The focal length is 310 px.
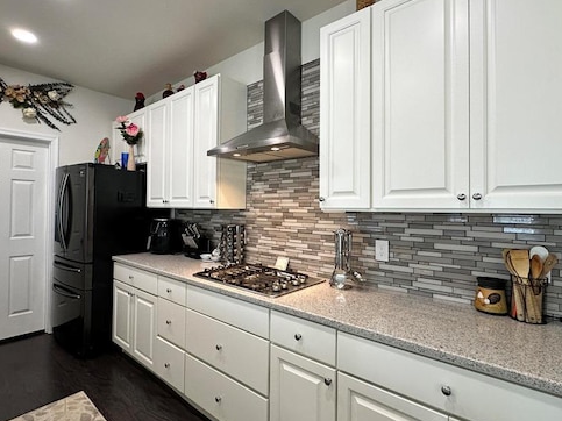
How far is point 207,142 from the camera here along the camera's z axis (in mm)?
2446

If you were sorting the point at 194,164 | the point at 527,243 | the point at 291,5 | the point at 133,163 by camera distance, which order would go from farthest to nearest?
1. the point at 133,163
2. the point at 194,164
3. the point at 291,5
4. the point at 527,243

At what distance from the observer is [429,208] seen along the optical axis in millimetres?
1350

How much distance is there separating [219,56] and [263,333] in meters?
2.34

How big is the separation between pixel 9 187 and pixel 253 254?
2.58 metres

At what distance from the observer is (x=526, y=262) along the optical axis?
1297 mm

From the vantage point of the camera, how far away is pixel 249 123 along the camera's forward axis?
102 inches

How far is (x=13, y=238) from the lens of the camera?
3047 millimetres

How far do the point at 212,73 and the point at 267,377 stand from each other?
8.50ft

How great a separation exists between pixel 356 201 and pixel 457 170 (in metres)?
0.46

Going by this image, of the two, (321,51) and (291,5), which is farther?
(291,5)

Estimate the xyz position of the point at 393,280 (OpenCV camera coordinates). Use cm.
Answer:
(64, 40, 178)

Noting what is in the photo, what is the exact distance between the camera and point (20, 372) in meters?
2.51

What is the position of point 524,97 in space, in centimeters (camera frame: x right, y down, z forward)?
(88, -41, 113)

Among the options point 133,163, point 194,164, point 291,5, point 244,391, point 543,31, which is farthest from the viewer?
point 133,163

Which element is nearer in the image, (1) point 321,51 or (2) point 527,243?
(2) point 527,243

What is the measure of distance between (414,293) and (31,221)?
3625mm

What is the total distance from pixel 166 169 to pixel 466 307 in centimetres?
250

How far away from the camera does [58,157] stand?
128 inches

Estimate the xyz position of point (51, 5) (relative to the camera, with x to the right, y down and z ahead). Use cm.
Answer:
(-150, -135, 196)

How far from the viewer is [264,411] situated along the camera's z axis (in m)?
1.58

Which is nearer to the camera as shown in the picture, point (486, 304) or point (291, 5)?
point (486, 304)

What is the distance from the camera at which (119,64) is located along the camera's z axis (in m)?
2.81
